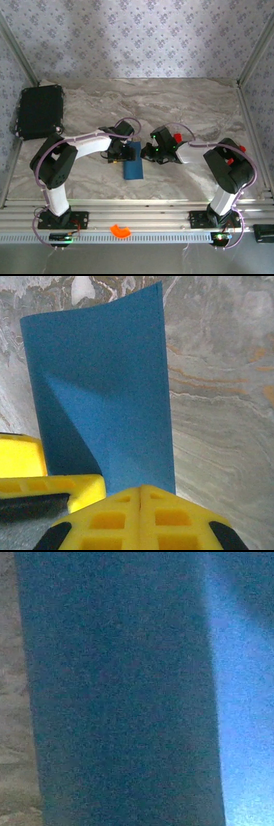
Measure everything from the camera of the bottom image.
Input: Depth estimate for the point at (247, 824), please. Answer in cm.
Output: 10.0
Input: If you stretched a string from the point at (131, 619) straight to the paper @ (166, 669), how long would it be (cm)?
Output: 1.2
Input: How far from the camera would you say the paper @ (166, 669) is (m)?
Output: 0.079
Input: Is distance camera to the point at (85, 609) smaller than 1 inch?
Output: no
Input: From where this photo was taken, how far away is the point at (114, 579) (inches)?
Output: 2.8
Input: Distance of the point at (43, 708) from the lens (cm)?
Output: 7.4
